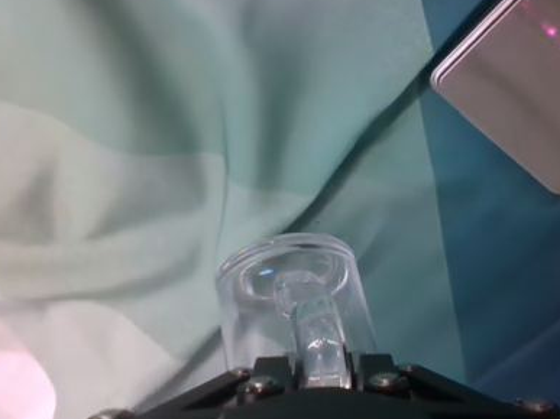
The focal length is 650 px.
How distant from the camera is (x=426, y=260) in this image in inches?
14.67

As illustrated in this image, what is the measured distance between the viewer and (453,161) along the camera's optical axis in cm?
33.5

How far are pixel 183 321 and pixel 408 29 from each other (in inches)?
7.85

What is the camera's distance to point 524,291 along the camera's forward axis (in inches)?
15.24

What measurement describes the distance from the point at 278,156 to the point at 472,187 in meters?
0.11

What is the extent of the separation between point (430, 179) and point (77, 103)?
17.9 cm

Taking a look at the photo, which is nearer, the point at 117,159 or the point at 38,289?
the point at 117,159

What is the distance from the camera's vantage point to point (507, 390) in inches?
17.05

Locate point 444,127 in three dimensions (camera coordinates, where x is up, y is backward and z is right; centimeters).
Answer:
(4.1, -32.4, 8.3)

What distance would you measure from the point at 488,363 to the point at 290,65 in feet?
0.80

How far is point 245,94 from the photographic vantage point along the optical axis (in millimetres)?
308

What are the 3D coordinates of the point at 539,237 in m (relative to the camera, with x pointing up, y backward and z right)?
(-0.016, -0.366, 0.149)

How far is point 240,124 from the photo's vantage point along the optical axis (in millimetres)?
312

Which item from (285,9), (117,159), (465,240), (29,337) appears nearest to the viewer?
(285,9)

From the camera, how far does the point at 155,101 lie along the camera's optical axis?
1.030ft

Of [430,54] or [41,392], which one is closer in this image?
[430,54]

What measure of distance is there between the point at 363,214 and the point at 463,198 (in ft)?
0.18

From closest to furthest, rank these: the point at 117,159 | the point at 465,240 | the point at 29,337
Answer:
the point at 117,159, the point at 465,240, the point at 29,337

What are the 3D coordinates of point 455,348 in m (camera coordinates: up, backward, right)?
(-0.089, -0.411, 0.111)

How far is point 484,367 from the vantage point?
42.0cm

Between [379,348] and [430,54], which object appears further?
[379,348]

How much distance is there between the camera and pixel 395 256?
371 millimetres

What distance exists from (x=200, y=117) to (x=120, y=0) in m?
0.06
